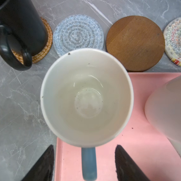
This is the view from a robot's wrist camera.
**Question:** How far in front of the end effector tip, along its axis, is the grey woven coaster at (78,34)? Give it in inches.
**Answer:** Approx. 7.2 in.

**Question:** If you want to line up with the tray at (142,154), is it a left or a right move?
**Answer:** Right.

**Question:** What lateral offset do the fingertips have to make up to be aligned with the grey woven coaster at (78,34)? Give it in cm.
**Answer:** Left by 1.1 cm.

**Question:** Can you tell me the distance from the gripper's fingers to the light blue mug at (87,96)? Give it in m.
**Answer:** Approx. 0.109 m.

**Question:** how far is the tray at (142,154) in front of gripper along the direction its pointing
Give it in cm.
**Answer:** Approx. 5.1 cm.

